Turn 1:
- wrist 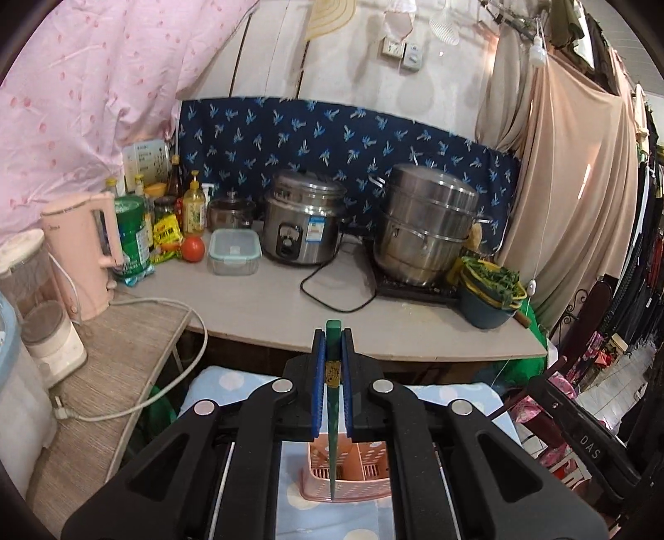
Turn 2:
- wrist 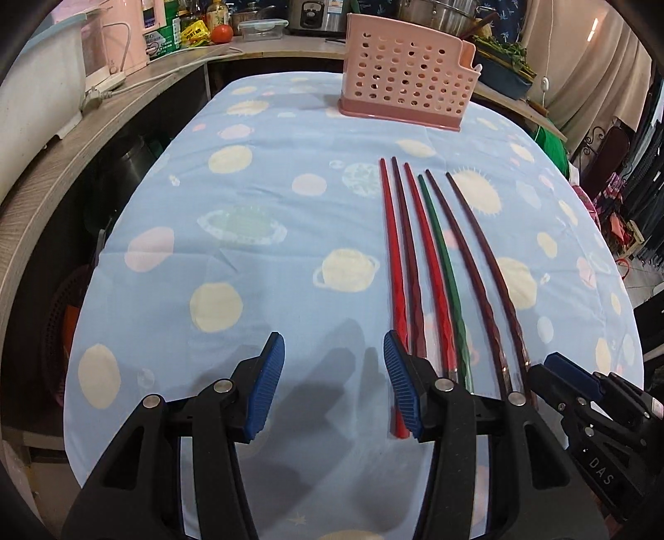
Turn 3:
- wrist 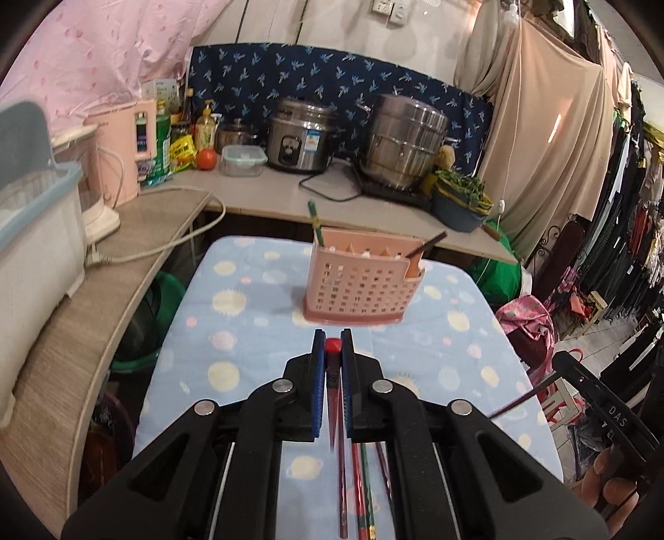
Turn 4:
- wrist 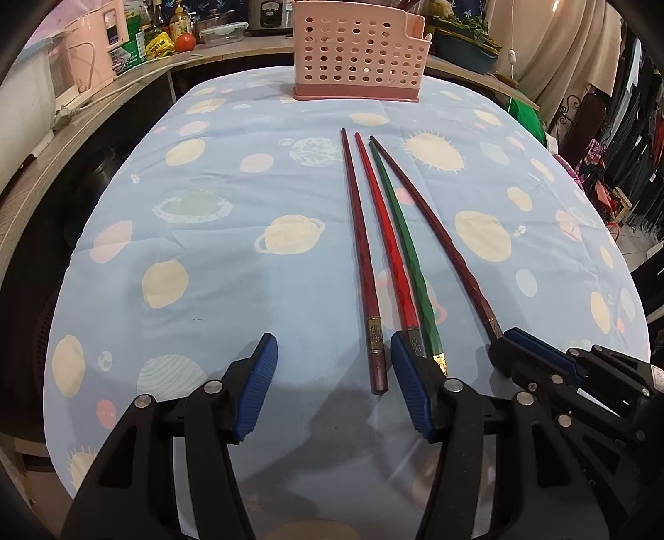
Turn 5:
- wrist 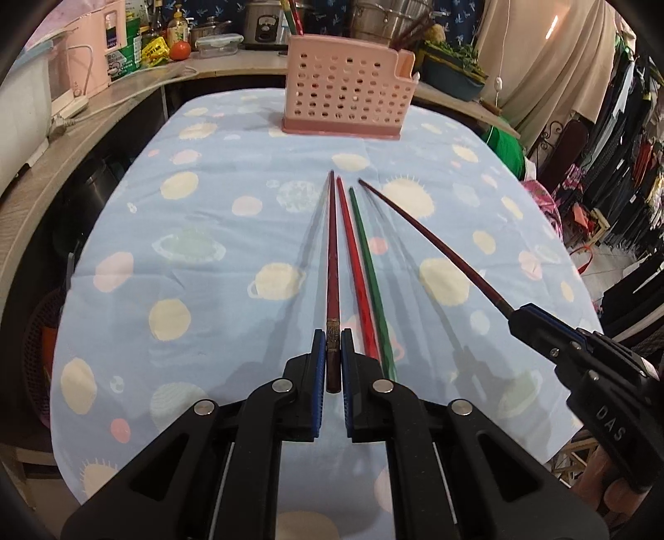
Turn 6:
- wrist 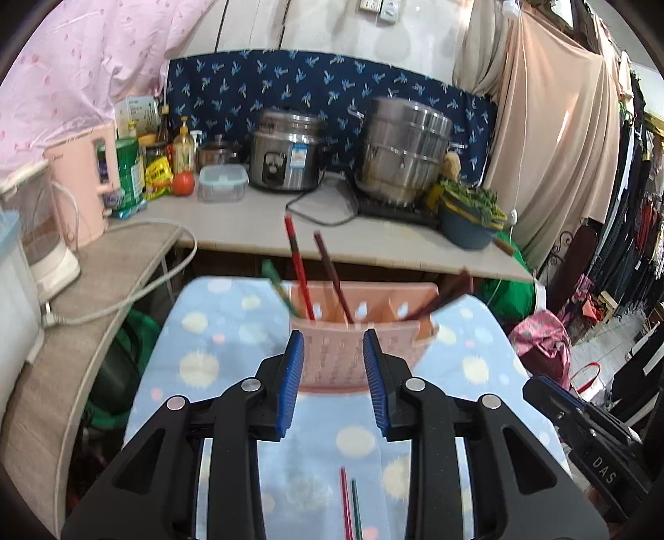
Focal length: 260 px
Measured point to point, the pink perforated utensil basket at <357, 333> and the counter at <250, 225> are 442 mm apart.
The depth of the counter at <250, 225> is 588 mm.
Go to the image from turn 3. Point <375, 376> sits 85 mm from the camera.
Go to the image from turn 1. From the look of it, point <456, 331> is 646 mm from the camera.
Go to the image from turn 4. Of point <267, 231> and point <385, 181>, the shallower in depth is point <267, 231>.
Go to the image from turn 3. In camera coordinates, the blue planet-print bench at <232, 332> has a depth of 368 mm.
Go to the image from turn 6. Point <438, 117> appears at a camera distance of 573 mm.
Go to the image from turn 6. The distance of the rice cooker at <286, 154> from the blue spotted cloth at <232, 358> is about 581 mm.
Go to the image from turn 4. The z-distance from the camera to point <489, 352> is 125 mm.
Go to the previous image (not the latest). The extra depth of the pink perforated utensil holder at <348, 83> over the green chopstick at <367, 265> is 57 mm.
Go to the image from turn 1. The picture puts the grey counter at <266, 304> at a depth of 595 mm.
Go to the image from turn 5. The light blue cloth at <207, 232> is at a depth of 204 mm.
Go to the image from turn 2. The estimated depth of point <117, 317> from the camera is 131 mm.
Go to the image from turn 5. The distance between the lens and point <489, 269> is 236 mm.
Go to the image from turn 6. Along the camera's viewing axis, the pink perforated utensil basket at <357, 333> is 247 mm out.
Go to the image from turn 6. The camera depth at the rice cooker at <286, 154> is 687 mm.
